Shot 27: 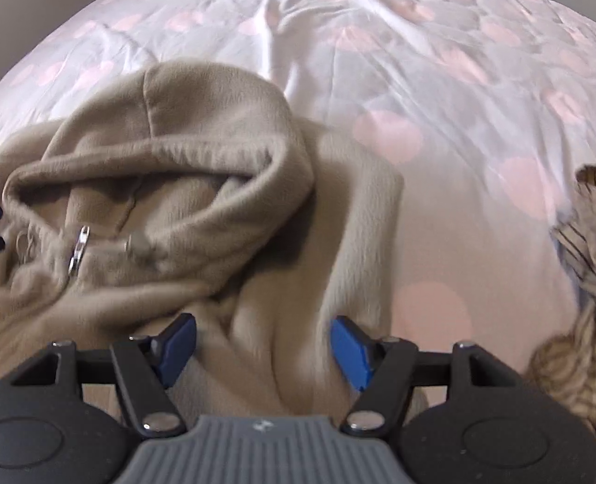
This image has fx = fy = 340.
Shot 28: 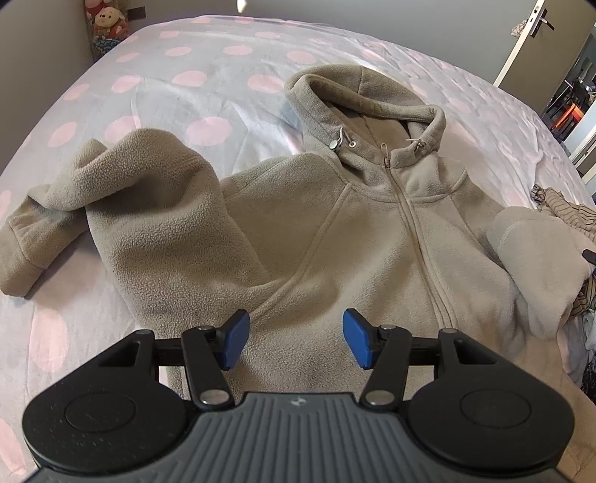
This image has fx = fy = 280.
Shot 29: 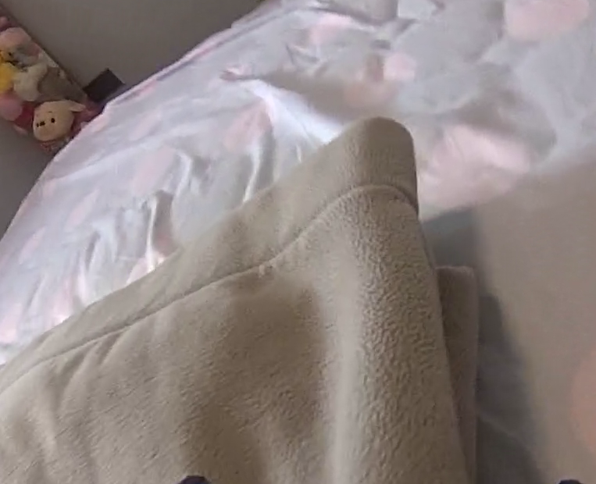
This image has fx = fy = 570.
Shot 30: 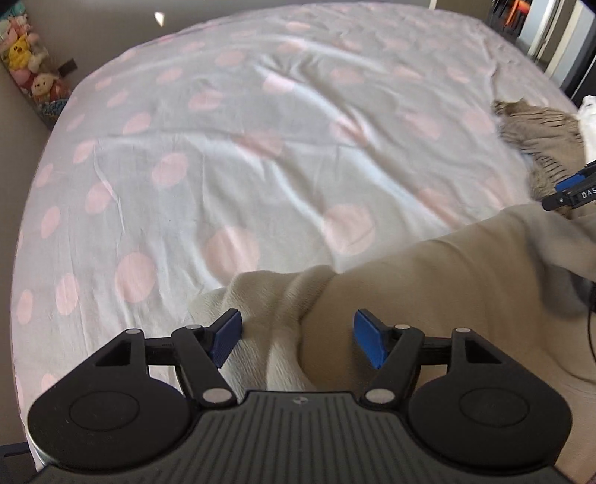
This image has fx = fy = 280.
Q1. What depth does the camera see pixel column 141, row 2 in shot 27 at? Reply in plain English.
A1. The camera depth at pixel column 141, row 2 in shot 27 is 56.8 cm.

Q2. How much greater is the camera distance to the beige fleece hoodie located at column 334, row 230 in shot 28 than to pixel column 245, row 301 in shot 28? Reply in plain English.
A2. The range offset of the beige fleece hoodie located at column 334, row 230 in shot 28 beyond pixel column 245, row 301 in shot 28 is 8.9 cm.

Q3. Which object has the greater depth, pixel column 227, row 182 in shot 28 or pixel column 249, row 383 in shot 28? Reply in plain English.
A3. Of the two, pixel column 227, row 182 in shot 28 and pixel column 249, row 383 in shot 28, the farther is pixel column 227, row 182 in shot 28.

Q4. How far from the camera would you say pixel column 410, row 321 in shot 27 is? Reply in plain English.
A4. The camera's distance to pixel column 410, row 321 in shot 27 comes out to 23.6 cm.

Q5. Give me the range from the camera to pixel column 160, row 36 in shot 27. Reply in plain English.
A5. The depth of pixel column 160, row 36 in shot 27 is 45.0 cm.

